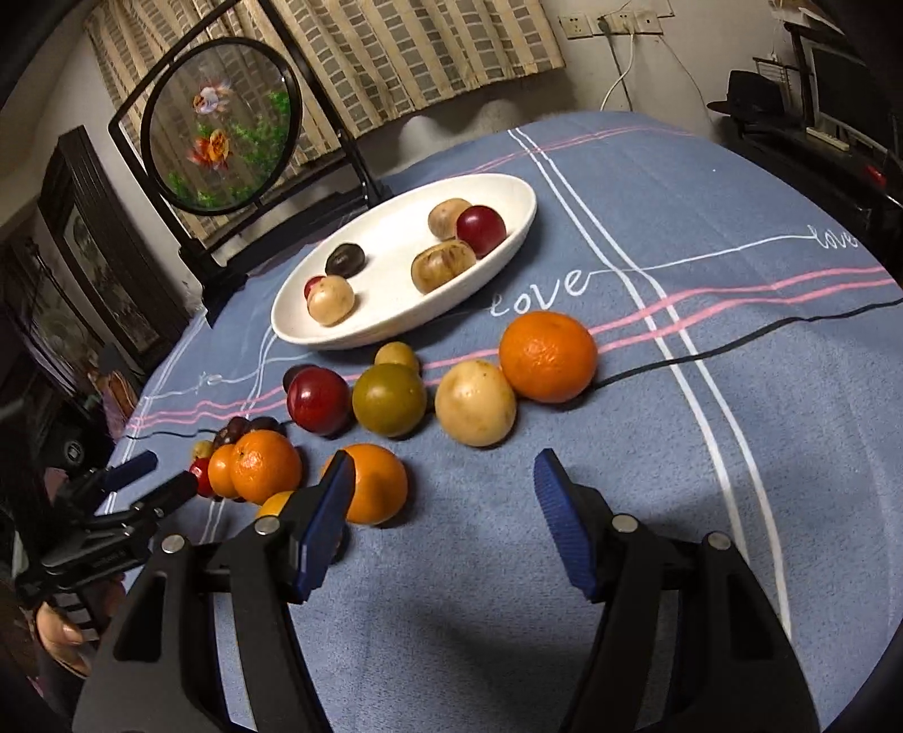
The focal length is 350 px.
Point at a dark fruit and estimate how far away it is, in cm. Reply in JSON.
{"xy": [318, 400], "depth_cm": 18.4}
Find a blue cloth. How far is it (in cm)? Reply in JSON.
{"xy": [452, 622], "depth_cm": 10.6}
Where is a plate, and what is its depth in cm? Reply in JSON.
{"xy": [393, 233], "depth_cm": 35.8}
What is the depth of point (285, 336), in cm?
23.9
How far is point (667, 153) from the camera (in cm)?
25.4
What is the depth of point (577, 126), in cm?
38.7
